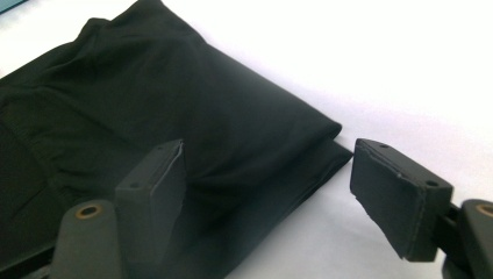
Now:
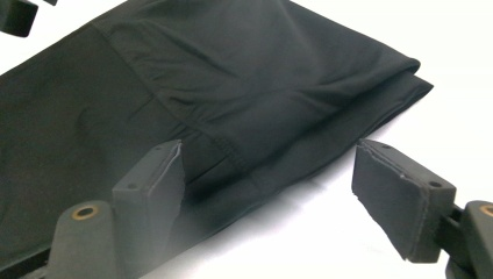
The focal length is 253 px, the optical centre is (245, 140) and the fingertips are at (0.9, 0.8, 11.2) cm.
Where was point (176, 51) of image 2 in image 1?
[77, 124]
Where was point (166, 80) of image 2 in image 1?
[64, 161]
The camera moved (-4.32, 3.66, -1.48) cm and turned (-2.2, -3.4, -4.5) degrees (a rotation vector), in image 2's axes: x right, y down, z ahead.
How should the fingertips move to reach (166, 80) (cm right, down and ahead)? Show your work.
Match in image 1: (64, 161)
Lens distortion: small
With the camera's turn undone = (64, 161) rotated by (2.2, 3.4, 4.5) degrees = (85, 138)
Shift in x = 85 - 166 = -81 px
Pixels from centre = 85 - 245 = -160 px
Depth = (focal length * move right - pixels from centre * move ahead) / shift = (253 * (-4.32) - (-160) * (-1.48)) / (-81) = (-1092.96 - 236.8) / (-81) = -1329.76 / (-81) = 16.4 cm
Right of the camera = (x - centre x) * depth / focal length = (166 - 245) * 16.4 / 253 = -5.1 cm
Down from the camera = (y - centre y) * depth / focal length = (80 - 140) * 16.4 / 253 = -3.9 cm
Offset = (right, down, depth) - fingertips = (-5.1, -3.9, 16.4) - (0.9, 0.8, 11.2) = (-6.0, -4.7, 5.2) cm
Between the fingers? no
